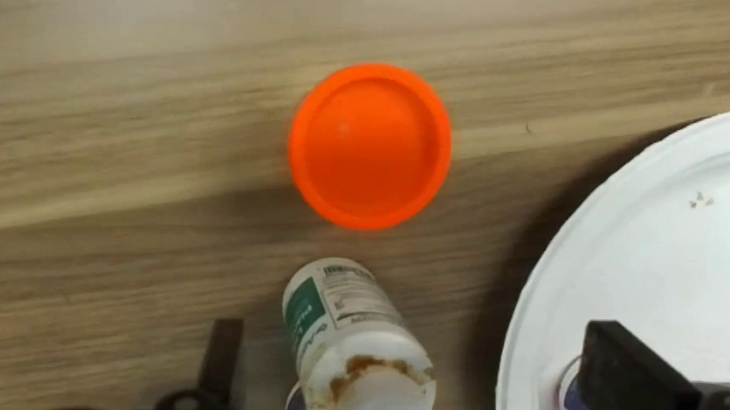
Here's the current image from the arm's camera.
If the items were numbered upward starting from the bottom of the picture, which of the white bottle at (360, 357) or the cap at (368, 146) gets the larger number?
Answer: The cap
With a dark bar growing down from the image's top, would the cap at (368, 146) stay uncovered longer than the white bottle at (360, 357)?
Answer: No
